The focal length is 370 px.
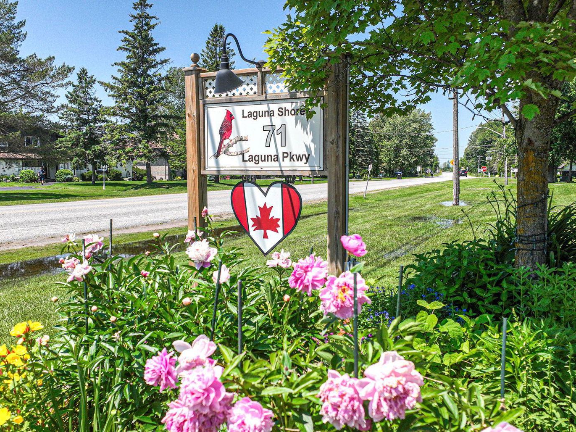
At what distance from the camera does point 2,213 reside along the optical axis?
42.3ft

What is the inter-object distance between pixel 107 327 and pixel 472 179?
53.1 meters

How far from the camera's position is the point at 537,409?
181 cm

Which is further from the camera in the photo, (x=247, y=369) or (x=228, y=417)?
(x=247, y=369)

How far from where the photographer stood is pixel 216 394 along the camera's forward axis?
0.91 m

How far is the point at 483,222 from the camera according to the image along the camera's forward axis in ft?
28.0

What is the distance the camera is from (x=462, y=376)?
6.49 feet

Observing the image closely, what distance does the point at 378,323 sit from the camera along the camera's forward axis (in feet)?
8.63

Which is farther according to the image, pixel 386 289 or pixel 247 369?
pixel 386 289

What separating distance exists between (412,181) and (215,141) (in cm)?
4621

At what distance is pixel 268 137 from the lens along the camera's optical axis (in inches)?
130

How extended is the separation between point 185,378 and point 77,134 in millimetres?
44086

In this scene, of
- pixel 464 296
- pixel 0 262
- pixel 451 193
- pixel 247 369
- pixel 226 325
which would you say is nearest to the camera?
pixel 247 369

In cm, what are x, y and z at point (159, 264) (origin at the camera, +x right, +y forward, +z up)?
(-76, 222, -29)

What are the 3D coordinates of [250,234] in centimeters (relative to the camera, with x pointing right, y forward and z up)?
(-34, 338, -16)

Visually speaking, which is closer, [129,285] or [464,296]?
[129,285]

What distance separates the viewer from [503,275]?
2.94m

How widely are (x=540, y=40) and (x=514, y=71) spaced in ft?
1.02

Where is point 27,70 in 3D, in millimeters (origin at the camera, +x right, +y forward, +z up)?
(-15258, 21605, 8491)

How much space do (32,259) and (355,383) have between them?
24.3 feet

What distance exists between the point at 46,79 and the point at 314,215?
795 inches

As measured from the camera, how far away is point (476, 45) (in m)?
2.10

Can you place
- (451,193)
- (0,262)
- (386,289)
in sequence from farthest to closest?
(451,193) > (0,262) > (386,289)
